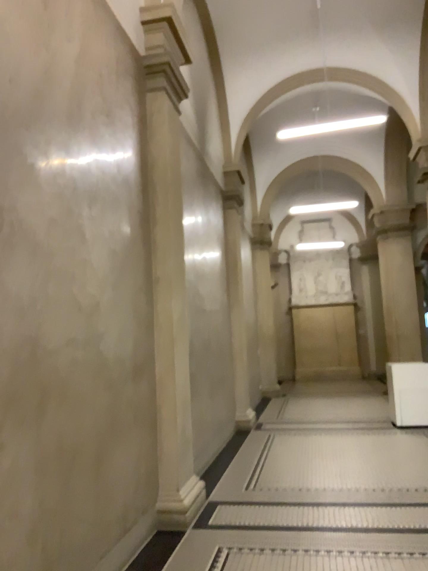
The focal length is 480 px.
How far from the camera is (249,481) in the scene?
482 cm

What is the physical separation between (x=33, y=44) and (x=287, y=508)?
159 inches

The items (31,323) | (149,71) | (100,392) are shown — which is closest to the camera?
(31,323)

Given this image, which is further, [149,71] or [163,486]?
[149,71]

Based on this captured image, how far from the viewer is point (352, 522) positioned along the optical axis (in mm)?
3930

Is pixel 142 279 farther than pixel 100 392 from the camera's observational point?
Yes

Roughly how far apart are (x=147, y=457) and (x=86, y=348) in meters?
1.46

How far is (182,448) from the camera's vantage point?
4512 mm

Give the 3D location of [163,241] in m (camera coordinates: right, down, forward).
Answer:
(-0.48, -0.40, 4.46)

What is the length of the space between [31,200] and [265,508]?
11.0ft

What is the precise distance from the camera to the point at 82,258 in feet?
10.2

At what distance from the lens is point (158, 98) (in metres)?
4.68

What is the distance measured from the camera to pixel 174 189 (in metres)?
4.62

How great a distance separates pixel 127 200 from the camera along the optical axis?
393 centimetres

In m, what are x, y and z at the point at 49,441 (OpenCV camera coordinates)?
(-0.88, 0.84, 2.55)

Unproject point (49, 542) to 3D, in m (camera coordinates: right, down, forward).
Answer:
(-0.85, 1.33, 2.48)

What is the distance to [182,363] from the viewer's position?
4.61 metres

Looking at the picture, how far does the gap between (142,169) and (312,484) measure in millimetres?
3375

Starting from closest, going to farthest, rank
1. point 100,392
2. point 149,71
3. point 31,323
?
point 31,323
point 100,392
point 149,71

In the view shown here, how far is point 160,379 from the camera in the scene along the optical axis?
432cm

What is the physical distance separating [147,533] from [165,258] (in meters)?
2.30

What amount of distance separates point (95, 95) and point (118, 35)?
884 millimetres
